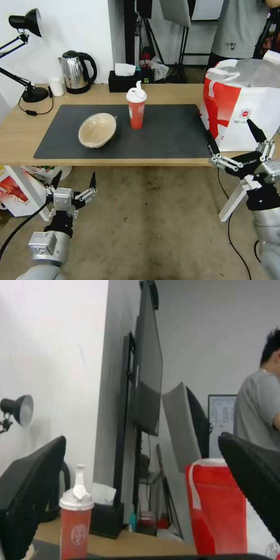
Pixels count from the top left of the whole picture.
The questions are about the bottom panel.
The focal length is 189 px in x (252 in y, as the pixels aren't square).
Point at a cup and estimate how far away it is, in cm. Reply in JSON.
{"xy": [75, 521], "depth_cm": 45.5}
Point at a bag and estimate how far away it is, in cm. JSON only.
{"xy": [219, 509], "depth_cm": 32.6}
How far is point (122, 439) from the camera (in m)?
1.08
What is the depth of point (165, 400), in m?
2.04
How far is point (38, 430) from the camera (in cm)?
109.2
